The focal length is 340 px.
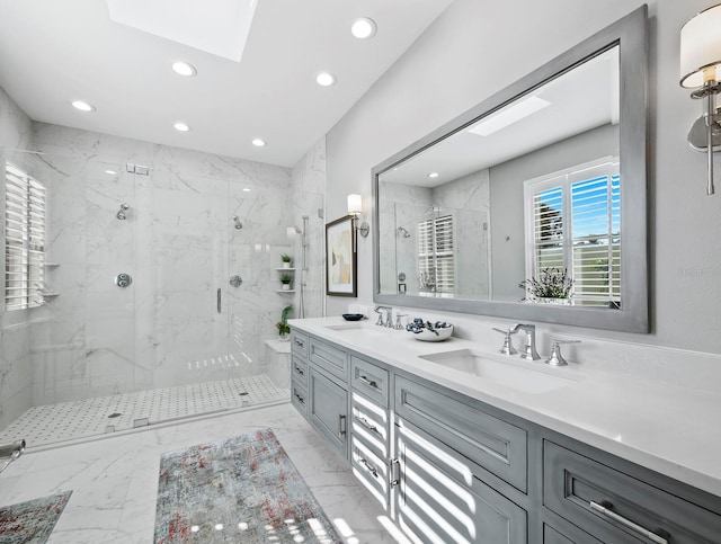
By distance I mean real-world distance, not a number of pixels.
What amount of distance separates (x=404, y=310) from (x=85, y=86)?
3.00 meters

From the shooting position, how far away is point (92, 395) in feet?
10.1

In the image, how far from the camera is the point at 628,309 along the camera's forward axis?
1085 millimetres

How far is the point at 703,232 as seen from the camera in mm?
950

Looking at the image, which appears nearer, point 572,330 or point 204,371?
point 572,330

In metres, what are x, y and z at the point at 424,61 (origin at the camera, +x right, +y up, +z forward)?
(0.39, 1.29, 2.05)

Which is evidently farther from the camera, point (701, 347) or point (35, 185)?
point (35, 185)

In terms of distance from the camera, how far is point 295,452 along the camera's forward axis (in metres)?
2.34

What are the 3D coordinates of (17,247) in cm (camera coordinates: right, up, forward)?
(-271, 20, 266)

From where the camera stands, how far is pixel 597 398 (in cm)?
90

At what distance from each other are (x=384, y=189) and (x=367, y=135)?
0.56 metres

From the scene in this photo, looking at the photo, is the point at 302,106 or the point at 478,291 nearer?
the point at 478,291

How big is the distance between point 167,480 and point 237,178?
10.6 ft

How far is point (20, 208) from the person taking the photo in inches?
107

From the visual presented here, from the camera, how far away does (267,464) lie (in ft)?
7.16

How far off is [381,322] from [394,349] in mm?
860

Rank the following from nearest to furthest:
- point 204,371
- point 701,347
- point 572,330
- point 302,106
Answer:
point 701,347, point 572,330, point 302,106, point 204,371

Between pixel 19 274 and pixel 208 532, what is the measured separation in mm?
2568

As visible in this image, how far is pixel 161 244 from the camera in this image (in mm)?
3420

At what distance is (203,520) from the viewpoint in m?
1.68

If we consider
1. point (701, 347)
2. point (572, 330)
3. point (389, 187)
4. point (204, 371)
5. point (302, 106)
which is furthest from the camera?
point (204, 371)

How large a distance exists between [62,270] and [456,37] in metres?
3.59

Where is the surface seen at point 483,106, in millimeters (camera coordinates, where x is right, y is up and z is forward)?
(598, 802, 1629)
